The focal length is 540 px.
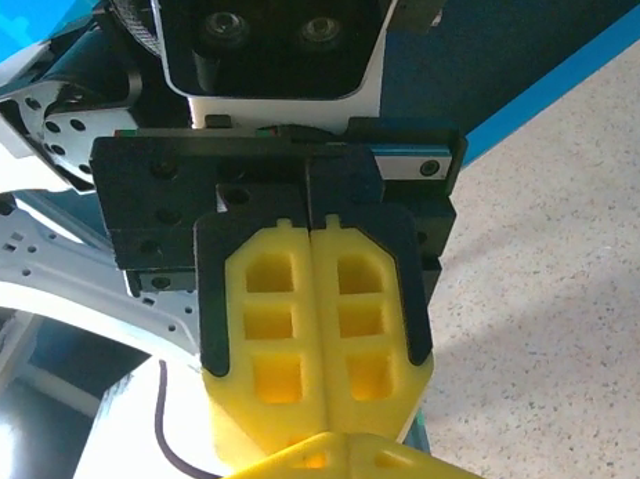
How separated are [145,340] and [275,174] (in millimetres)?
302

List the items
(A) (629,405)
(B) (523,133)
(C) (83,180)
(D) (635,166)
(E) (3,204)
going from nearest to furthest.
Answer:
(C) (83,180) → (A) (629,405) → (E) (3,204) → (D) (635,166) → (B) (523,133)

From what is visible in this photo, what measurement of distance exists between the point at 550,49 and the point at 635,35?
0.09 meters

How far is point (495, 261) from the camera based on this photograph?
0.49 m

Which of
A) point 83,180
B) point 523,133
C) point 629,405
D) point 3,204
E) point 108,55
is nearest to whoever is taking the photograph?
point 108,55

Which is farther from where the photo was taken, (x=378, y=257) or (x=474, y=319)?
(x=474, y=319)

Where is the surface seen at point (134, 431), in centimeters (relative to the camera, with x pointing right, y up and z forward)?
(-27.6, -28.7, 80.5)

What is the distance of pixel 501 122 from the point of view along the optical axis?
64.1 centimetres

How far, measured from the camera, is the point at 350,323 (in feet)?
0.39

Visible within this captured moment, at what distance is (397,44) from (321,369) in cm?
57.9

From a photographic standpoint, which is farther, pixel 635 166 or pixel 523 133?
pixel 523 133

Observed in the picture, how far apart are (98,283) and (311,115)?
11.89 inches

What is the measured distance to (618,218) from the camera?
0.42 m

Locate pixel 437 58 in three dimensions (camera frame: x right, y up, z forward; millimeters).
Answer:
(138, 211, 634)

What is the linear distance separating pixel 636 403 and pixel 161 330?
32.3cm

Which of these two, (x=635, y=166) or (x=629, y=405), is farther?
(x=635, y=166)

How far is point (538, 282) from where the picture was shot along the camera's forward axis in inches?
17.32

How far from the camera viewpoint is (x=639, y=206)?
415 mm

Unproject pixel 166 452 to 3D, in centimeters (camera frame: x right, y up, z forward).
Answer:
(-10.6, -14.8, 37.4)

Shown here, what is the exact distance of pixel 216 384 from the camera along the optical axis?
0.347 feet

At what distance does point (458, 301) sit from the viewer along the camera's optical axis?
493 mm

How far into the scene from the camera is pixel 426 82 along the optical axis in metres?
0.65

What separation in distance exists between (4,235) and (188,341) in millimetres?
150
